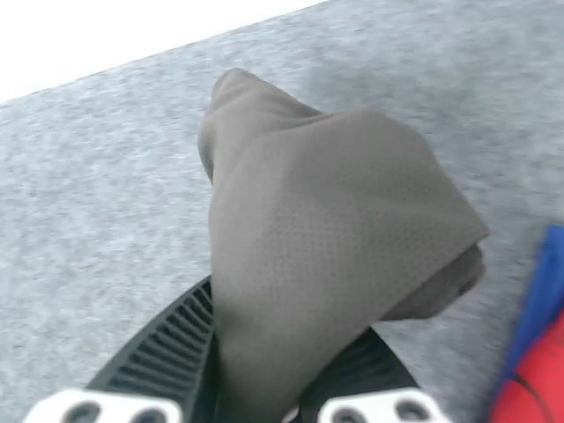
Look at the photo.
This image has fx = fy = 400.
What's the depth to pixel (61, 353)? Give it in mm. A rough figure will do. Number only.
314
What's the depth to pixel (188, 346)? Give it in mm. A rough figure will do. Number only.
95
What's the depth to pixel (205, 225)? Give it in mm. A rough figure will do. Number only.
302
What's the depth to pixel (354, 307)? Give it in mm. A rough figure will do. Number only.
87
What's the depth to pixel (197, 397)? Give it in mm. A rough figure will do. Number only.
81
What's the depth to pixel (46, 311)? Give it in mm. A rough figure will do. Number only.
324
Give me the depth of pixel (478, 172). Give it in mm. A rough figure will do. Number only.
260
